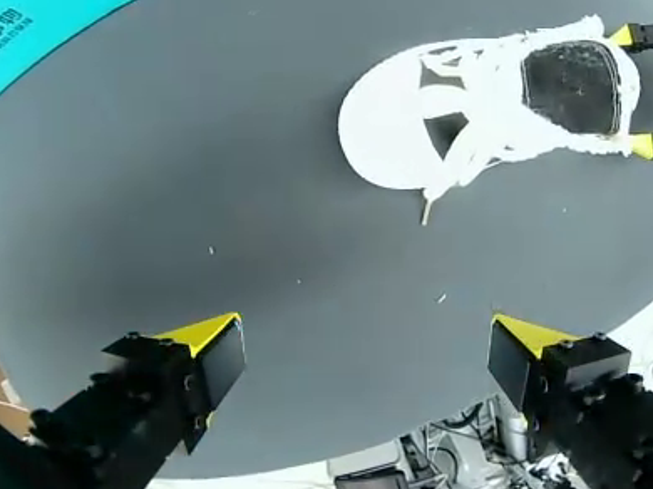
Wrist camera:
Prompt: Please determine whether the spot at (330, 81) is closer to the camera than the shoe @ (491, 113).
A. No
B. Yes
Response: A. No

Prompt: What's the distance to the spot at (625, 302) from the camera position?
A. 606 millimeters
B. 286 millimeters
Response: B. 286 millimeters

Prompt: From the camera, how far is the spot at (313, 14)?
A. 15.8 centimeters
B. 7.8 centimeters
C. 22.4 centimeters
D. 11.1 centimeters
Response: C. 22.4 centimeters

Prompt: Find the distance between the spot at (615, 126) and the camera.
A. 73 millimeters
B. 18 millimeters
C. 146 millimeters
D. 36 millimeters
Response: C. 146 millimeters

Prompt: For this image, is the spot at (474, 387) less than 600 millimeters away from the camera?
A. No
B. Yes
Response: B. Yes

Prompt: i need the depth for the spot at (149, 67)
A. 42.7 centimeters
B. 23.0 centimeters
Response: B. 23.0 centimeters

